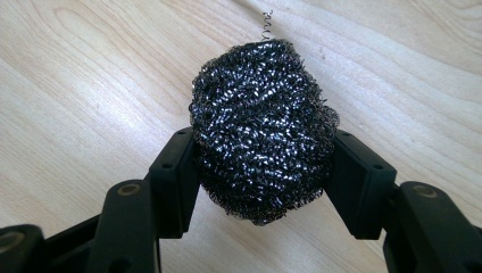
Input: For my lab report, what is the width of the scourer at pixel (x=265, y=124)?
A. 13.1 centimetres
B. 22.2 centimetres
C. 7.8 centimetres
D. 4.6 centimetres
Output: D.
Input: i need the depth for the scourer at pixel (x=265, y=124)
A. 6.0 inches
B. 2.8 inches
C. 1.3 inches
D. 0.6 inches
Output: B.
